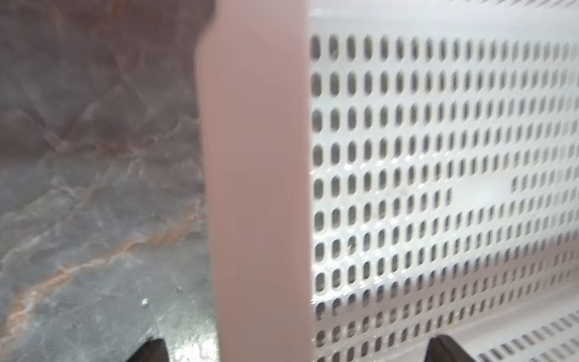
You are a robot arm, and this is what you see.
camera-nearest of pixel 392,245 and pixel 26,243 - pixel 26,243
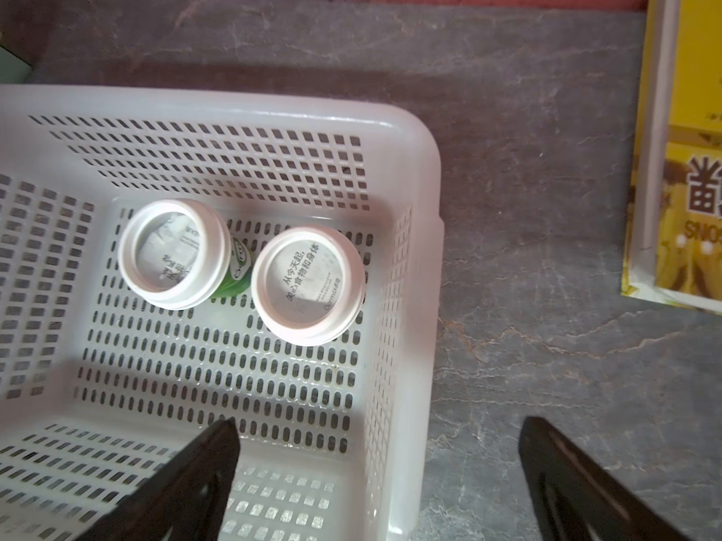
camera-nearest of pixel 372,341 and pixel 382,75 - pixel 372,341
